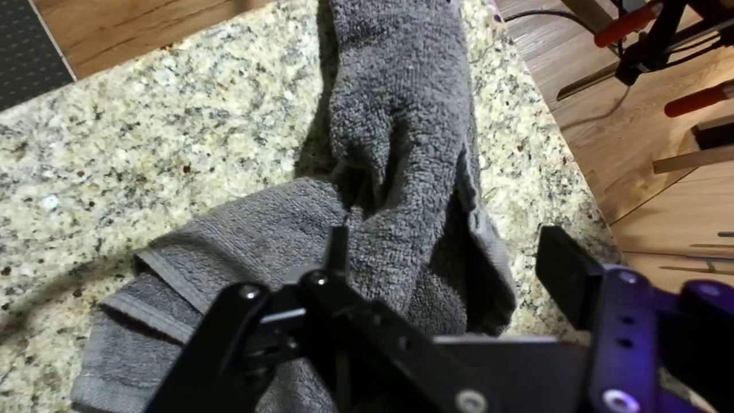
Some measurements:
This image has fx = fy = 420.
What is the direct line distance between the point at column 682, row 94 and the point at column 279, row 279?
1) 329.9 centimetres
2) 167.1 centimetres
3) 84.7 centimetres
4) 651.1 centimetres

2

What is the direct line distance between the point at column 633, row 263 and the point at column 359, row 289?
1) 44.1 centimetres
2) 96.3 centimetres
3) 65.2 centimetres

2

What is the direct line distance between the point at column 582, row 147 and the point at column 398, row 158?
1) 130.0 centimetres
2) 234.9 centimetres
3) 72.0 centimetres
4) 39.8 centimetres

1

